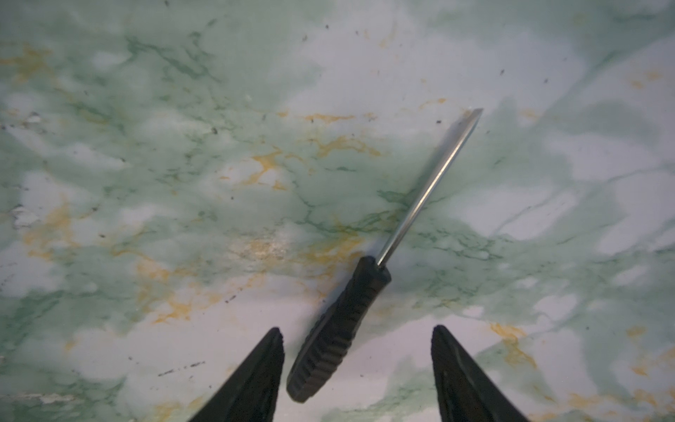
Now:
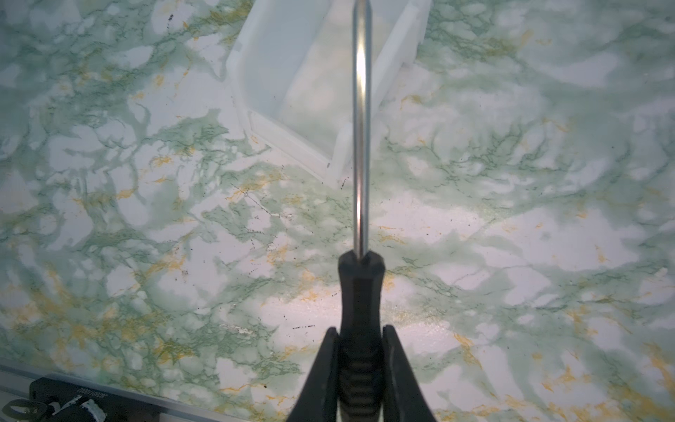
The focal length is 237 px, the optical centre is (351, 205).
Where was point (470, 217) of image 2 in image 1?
[553, 55]
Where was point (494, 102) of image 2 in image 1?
out of view
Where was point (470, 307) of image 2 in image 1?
[527, 272]
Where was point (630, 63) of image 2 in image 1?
out of view
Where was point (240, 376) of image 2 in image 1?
out of view
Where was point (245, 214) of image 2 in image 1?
out of view
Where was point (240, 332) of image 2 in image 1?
[47, 402]
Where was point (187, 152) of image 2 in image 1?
out of view
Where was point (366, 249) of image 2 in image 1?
moved
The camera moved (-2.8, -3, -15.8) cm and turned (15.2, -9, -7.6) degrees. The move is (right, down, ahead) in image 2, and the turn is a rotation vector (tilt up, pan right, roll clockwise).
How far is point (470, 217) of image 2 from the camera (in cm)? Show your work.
Same point in image 1: (553, 55)
Lens distortion: small, but non-square pixels can throw off triangulation
Depth by eye ≈ 24.1 cm
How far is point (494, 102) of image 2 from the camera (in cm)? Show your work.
Same point in image 1: out of view, so can't triangulate
Depth by eye ≈ 23.5 cm
